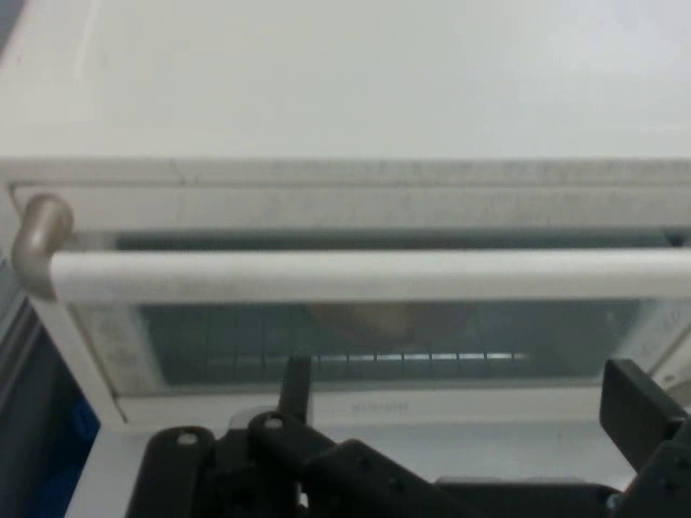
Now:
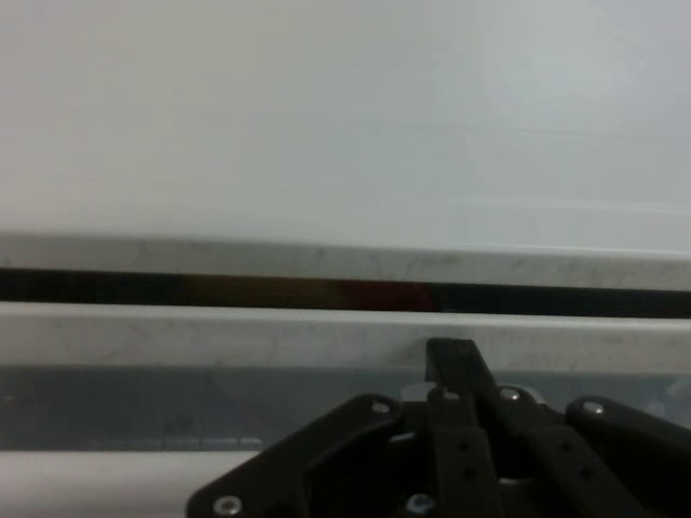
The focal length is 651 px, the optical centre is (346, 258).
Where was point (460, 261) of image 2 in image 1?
[471, 166]
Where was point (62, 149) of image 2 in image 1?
[221, 113]
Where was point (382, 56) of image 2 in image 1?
[417, 42]
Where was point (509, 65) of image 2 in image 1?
[506, 42]
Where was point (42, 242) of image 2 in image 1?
[220, 165]
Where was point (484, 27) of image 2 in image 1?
[489, 17]
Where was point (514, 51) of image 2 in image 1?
[510, 32]
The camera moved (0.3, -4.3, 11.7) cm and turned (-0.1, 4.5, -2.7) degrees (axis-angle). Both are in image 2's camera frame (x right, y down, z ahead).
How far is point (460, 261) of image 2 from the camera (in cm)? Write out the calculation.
In image 1: (471, 166)
Lens distortion: small
Without the rotation = (471, 166) rotated by (0.1, -4.5, 2.7) degrees = (423, 171)
Parallax in y = 171 − 261 = -90 px
Pixels from centre = 171 − 258 = -87 px
Depth = (focal length × move down − pixels from centre × move ahead) ÷ parallax = (651 × (-4.3) − (-87) × 11.7) ÷ (-90) = (-2799.3 − (-1017.9)) ÷ (-90) = -1781.4 ÷ (-90) = 19.8 cm
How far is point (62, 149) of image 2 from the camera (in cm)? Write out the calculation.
In image 1: (221, 113)
Lens distortion: small
Without the rotation = (221, 113) rotated by (0.1, -4.5, 2.7) degrees = (174, 102)
Parallax in x = 174 − 62 = 112 px
Pixels from centre = 174 − 346 = -172 px
Depth = (focal length × move right − pixels from centre × move ahead) ÷ parallax = (651 × 0.3 − (-172) × 11.7) ÷ 112 = (195.3 − (-2012.4)) ÷ 112 = 2207.7 ÷ 112 = 19.7 cm
